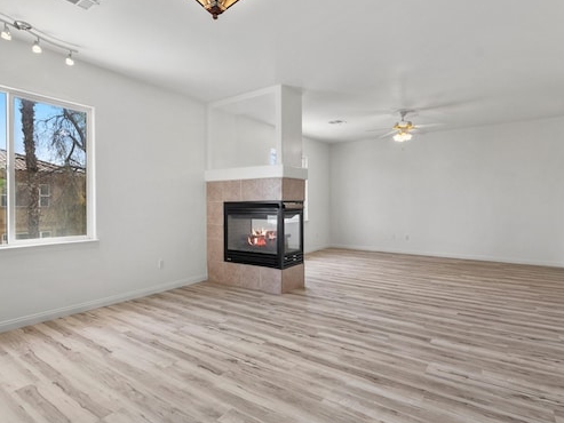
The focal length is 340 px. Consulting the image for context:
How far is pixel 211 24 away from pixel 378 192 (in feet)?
22.1

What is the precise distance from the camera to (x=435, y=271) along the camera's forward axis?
6442 millimetres

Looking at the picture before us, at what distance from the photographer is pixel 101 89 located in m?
3.98

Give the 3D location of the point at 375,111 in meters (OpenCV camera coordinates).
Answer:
(1.68, -1.83, 6.23)

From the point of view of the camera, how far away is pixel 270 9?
284 cm

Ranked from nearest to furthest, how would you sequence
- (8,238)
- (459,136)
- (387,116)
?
(8,238)
(387,116)
(459,136)

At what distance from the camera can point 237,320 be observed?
12.0ft

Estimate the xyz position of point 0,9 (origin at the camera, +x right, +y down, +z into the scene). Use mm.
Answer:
(-2427, -1741, 2660)

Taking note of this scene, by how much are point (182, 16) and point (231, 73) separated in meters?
1.40

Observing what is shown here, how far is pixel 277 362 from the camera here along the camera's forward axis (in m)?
2.72

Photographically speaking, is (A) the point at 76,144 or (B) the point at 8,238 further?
(A) the point at 76,144

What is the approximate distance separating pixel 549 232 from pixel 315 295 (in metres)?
5.45

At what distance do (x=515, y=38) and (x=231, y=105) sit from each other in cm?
377

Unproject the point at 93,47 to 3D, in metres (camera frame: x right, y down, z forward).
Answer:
(-2.03, -1.76, 3.40)

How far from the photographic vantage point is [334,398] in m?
2.26

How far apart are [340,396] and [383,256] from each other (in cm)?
610

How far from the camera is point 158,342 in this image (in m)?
3.04

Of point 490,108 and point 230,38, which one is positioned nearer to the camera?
point 230,38

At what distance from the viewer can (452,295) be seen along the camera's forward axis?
4844mm

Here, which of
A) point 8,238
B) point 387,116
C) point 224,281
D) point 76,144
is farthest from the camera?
point 387,116

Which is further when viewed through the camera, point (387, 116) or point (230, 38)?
point (387, 116)

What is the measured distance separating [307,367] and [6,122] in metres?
3.78

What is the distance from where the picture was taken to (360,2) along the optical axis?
2.81 meters
